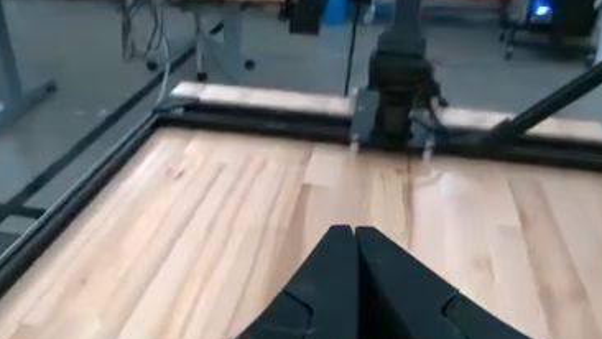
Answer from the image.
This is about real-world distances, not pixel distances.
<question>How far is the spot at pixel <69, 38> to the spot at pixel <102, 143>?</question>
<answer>Roughly 1.80 metres.</answer>
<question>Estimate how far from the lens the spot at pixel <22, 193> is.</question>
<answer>Roughly 2.23 metres.</answer>
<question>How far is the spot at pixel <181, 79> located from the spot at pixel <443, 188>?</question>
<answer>Roughly 2.86 metres.</answer>
